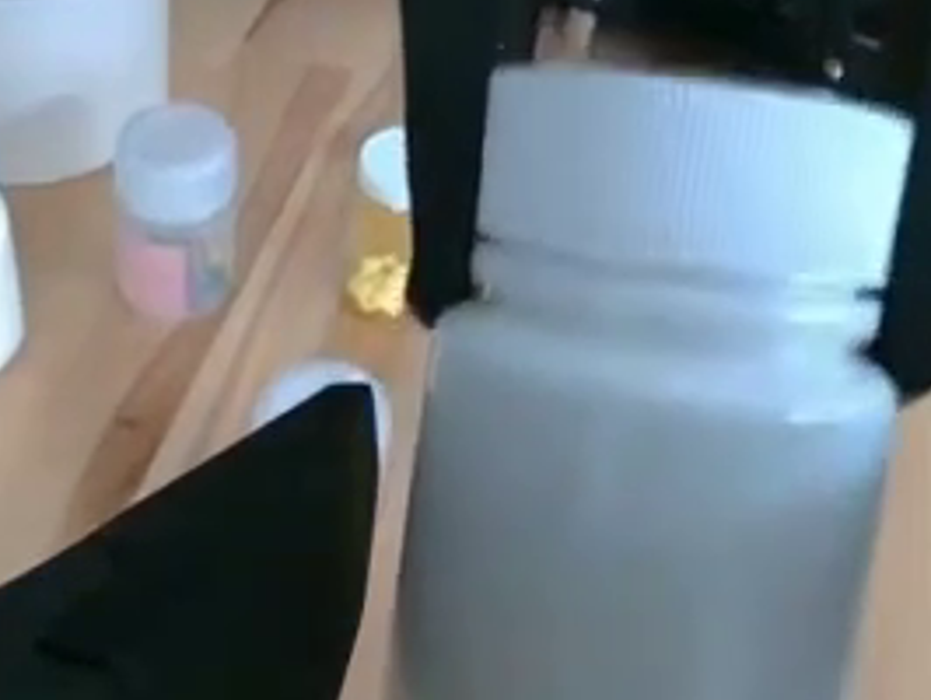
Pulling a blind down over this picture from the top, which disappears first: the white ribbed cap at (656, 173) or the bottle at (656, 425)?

The white ribbed cap.

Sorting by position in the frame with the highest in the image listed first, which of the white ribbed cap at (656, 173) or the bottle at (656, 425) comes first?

The white ribbed cap.

